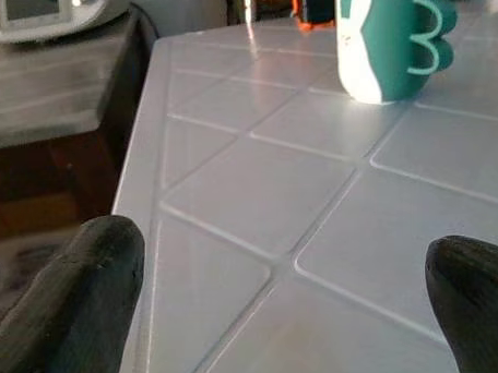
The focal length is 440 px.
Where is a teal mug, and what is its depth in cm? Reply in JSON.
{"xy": [393, 15], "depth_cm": 31.9}
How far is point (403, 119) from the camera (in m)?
0.343
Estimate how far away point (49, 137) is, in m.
0.452
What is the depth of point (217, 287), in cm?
21.1
